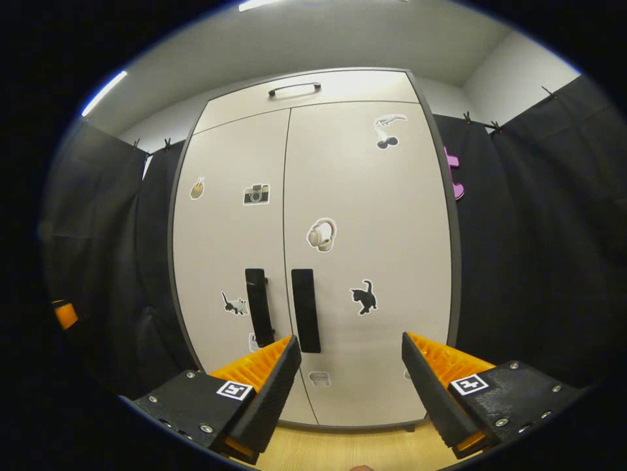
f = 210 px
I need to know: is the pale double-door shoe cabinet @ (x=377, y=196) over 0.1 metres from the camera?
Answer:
yes
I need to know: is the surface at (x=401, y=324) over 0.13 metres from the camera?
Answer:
yes
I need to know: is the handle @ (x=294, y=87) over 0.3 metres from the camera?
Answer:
yes
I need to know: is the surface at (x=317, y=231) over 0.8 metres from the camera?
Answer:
no
